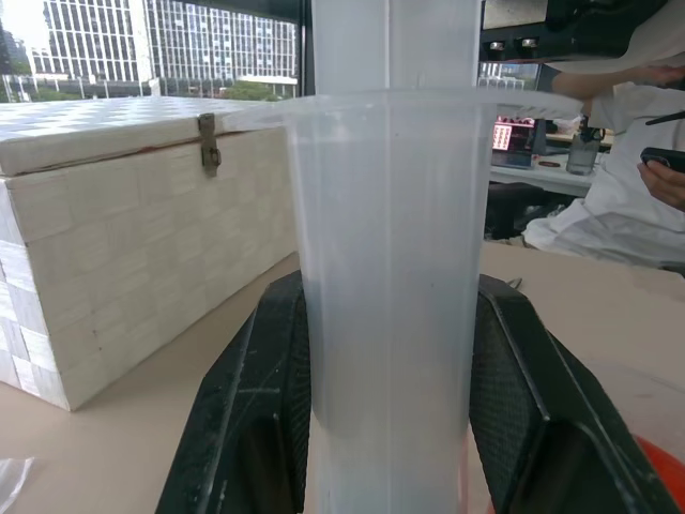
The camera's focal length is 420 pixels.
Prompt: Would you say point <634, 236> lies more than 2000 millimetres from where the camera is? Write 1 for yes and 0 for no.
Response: 0

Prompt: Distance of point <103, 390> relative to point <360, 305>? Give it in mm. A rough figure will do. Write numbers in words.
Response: two hundred sixty-three millimetres

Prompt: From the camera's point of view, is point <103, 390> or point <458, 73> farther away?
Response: point <103, 390>

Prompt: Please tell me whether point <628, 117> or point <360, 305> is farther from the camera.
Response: point <628, 117>

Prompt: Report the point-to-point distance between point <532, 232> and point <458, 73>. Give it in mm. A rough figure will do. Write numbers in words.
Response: nine hundred eighty millimetres

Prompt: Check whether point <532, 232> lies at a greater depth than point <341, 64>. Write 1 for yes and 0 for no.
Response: 1

